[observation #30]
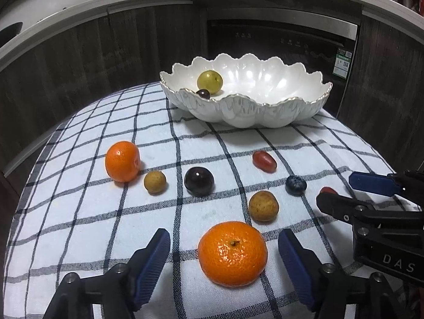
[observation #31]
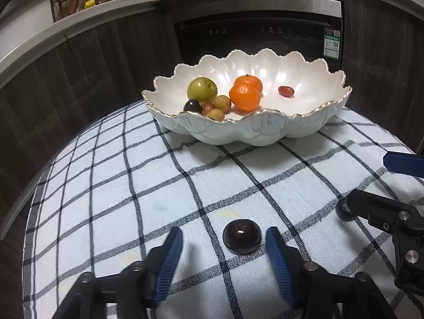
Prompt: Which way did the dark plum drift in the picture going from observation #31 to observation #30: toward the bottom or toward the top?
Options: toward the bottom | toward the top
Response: toward the top

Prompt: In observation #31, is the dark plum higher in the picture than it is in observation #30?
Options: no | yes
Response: no

